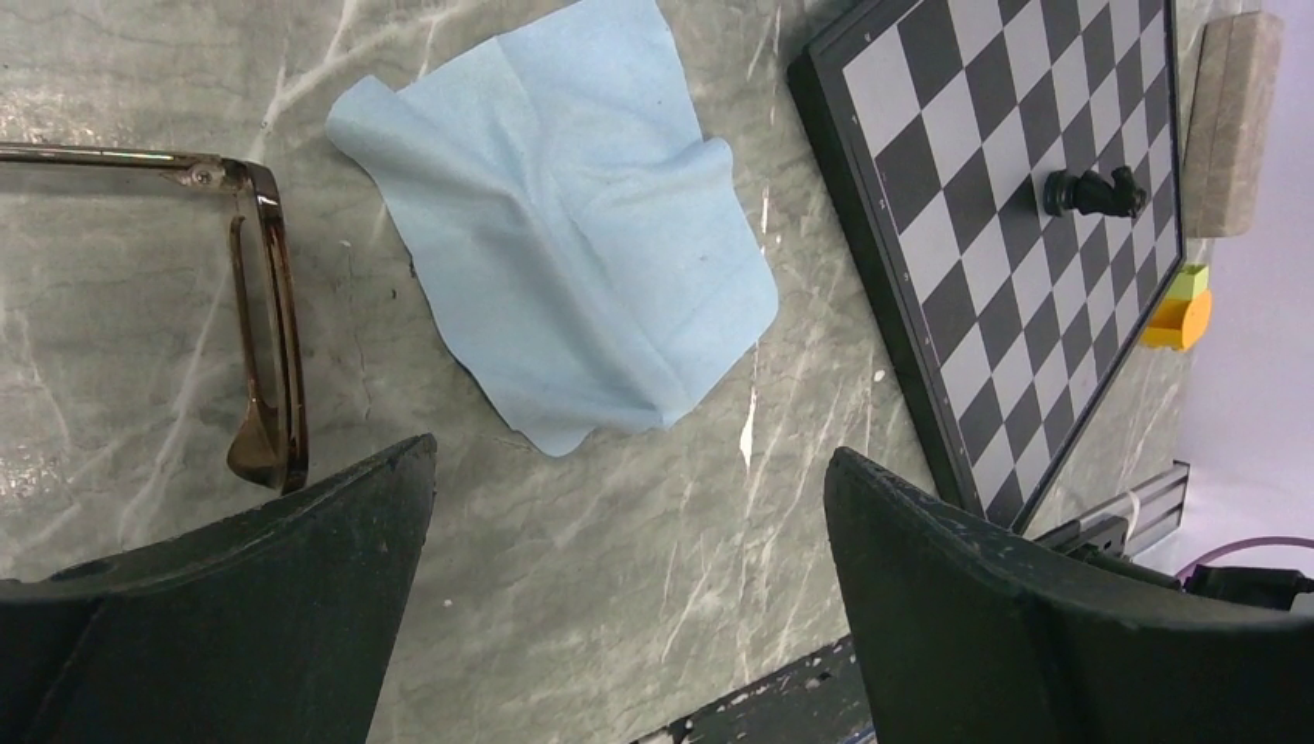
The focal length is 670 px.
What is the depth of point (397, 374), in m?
0.179
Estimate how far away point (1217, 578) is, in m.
0.428
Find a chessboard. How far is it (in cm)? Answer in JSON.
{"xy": [964, 96], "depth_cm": 28.2}
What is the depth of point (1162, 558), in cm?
67.0
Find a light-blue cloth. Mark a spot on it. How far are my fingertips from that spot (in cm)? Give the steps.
Where the fingertips would meet: pixel (627, 455), depth ~ 14.9 cm
Light-blue cloth: pixel (540, 161), depth ~ 19.1 cm
Forward = object depth - fingertip depth = 19.1 - 14.9 = 4.2 cm
Right of the fingertips ~ -2.7 cm
Down from the fingertips ~ -7.9 cm
Distance = sqrt(forward**2 + right**2 + down**2) = sqrt(4.2**2 + (-2.7)**2 + (-7.9)**2) = 9.3 cm
